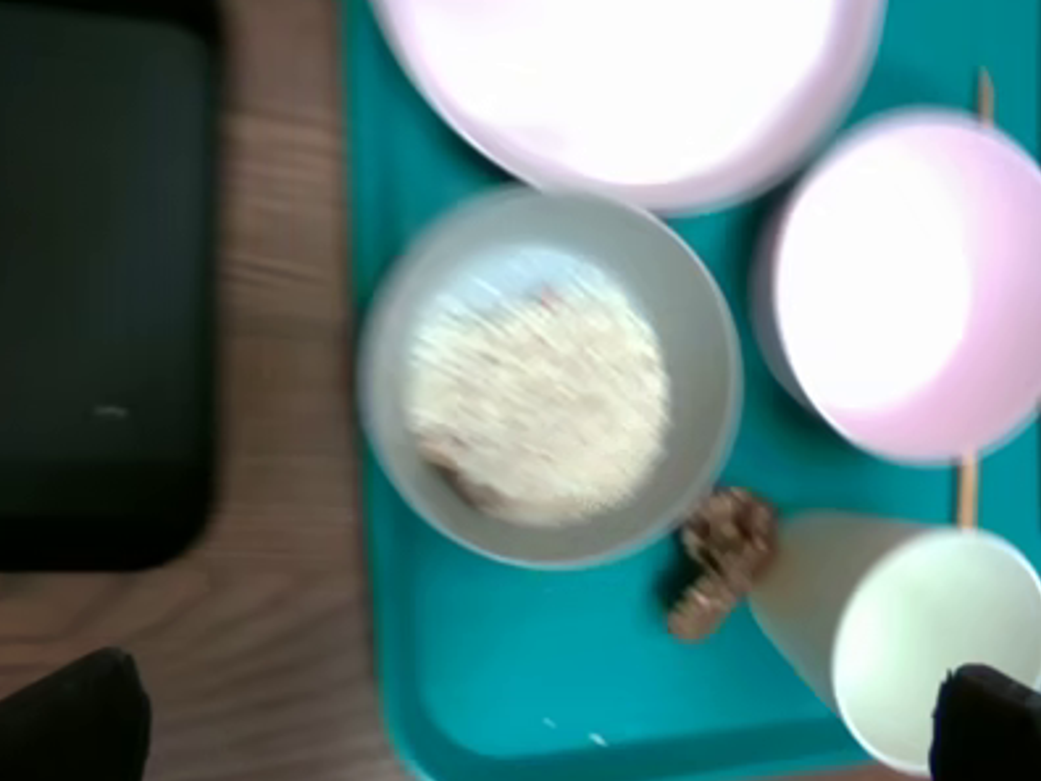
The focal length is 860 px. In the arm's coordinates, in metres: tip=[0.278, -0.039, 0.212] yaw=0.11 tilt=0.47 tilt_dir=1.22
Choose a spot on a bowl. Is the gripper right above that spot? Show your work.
Bowl: pixel (521, 237)
Where the gripper would land: (416, 478)
Offset right in the image: about 0.037 m
Offset up in the image: about 0.079 m
Image right, in the arm's axes = (cos(yaw), sin(yaw)) = (cos(0.11), sin(0.11)) = (0.994, 0.110)
Image up, in the arm's axes = (-sin(yaw), cos(yaw)) = (-0.110, 0.994)
Move = offset right * image right + offset up * image up = 0.037 * (0.994, 0.110) + 0.079 * (-0.110, 0.994) = (0.028, 0.083) m
Target = tip + move = (0.278, -0.039) + (0.028, 0.083) = (0.306, 0.044) m
Length of the move = sqrt(0.028^2 + 0.083^2) = 0.088 m
Lined up (within 0.02 m)? 0.088 >= 0.02, so no
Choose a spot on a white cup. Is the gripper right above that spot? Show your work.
White cup: pixel (895, 600)
Where the gripper would land: (416, 478)
Offset right in the image: about 0.142 m
Offset up in the image: about -0.036 m
Image right, in the arm's axes = (cos(yaw), sin(yaw)) = (cos(0.11), sin(0.11)) = (0.994, 0.110)
Image up, in the arm's axes = (-sin(yaw), cos(yaw)) = (-0.110, 0.994)
Move = offset right * image right + offset up * image up = 0.142 * (0.994, 0.110) + (-0.036) * (-0.110, 0.994) = (0.145, -0.020) m
Target = tip + move = (0.278, -0.039) + (0.145, -0.020) = (0.423, -0.059) m
Length of the move = sqrt(0.145^2 + (-0.020)^2) = 0.146 m
Lined up (within 0.02 m)? 0.146 >= 0.02, so no
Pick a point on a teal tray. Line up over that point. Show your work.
Teal tray: pixel (555, 708)
Where the gripper would land: (416, 478)
Offset right in the image: about 0.056 m
Offset up in the image: about -0.096 m
Image right, in the arm's axes = (cos(yaw), sin(yaw)) = (cos(0.11), sin(0.11)) = (0.994, 0.110)
Image up, in the arm's axes = (-sin(yaw), cos(yaw)) = (-0.110, 0.994)
Move = offset right * image right + offset up * image up = 0.056 * (0.994, 0.110) + (-0.096) * (-0.110, 0.994) = (0.066, -0.089) m
Target = tip + move = (0.278, -0.039) + (0.066, -0.089) = (0.344, -0.128) m
Length of the move = sqrt(0.066^2 + (-0.089)^2) = 0.111 m
Lined up before the move (within 0.02 m)? 0.111 >= 0.02, so no
